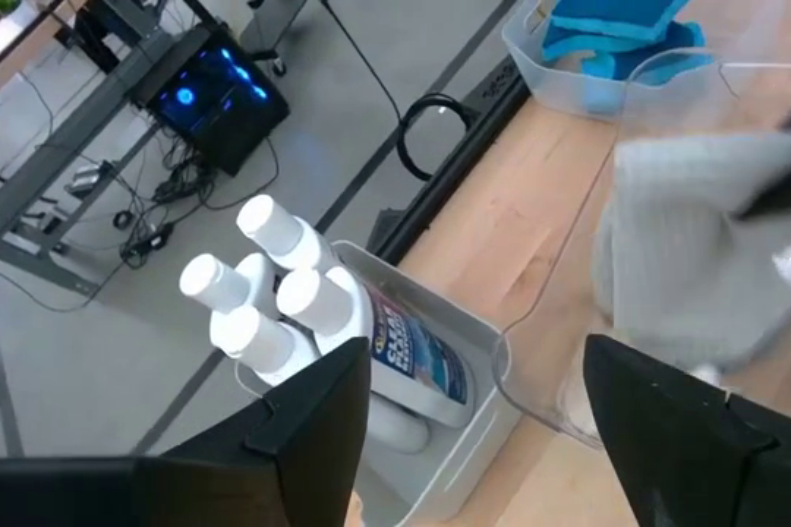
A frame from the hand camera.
Is the gap between the fingertips and the wavy blue sponge near (649,21) smaller than 30 inches?
yes
